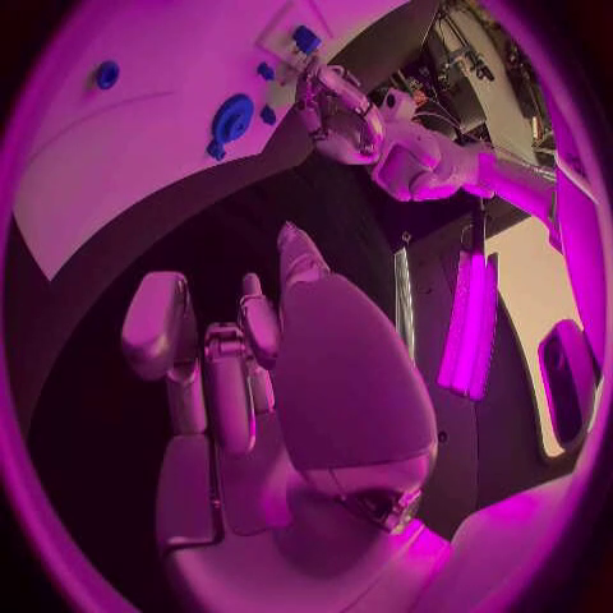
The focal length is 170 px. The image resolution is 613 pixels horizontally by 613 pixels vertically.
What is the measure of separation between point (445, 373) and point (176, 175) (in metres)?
0.648

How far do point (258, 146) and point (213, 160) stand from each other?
4.80 inches

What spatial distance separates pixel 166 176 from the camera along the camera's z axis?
0.148 meters

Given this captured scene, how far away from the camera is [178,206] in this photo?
0.750ft

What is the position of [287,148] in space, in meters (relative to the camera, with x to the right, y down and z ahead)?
(-0.043, -0.376, 0.430)

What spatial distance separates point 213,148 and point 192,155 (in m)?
0.030

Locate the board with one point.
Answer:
(127, 142)

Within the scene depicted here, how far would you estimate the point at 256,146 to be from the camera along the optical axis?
279mm

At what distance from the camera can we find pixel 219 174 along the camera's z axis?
26.9 cm

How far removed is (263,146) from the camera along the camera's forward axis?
0.991 ft

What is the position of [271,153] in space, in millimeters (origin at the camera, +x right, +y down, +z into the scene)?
(-81, -320, 380)

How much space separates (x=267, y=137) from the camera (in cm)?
28.2

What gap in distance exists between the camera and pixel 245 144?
24.6 centimetres

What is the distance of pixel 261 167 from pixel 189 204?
0.235 meters

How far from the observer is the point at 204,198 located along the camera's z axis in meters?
0.292
